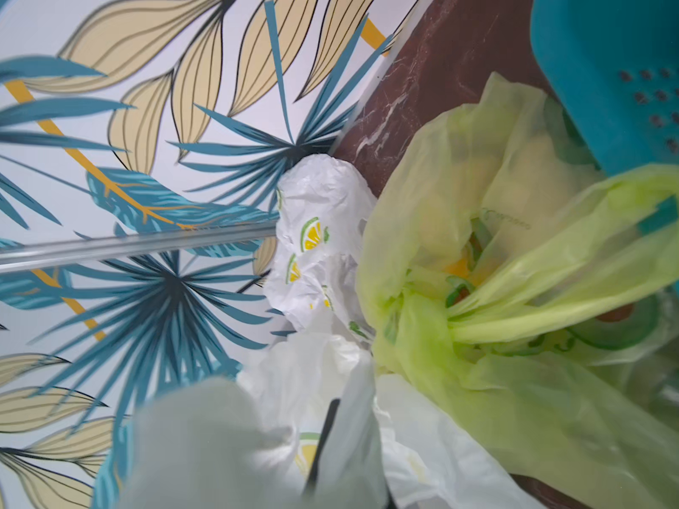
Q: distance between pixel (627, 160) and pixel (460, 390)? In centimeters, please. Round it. 12
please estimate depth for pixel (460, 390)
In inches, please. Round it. 6
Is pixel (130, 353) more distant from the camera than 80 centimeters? no
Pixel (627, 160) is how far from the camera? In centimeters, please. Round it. 11
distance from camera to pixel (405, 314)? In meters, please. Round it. 0.18
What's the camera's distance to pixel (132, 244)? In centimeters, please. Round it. 63
